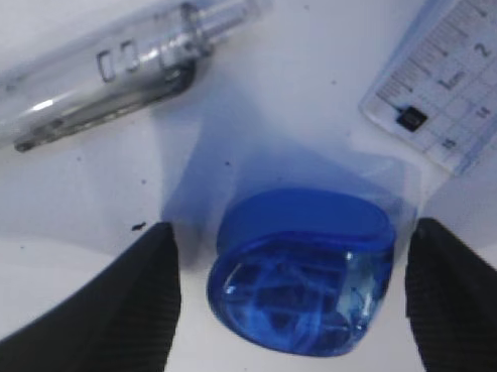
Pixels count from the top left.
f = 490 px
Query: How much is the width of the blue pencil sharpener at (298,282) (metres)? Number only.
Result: 0.040
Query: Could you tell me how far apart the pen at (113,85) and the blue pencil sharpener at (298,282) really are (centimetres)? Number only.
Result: 5.5
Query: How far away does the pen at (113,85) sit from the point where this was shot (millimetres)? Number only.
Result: 93
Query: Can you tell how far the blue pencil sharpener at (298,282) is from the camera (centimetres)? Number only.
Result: 10.6
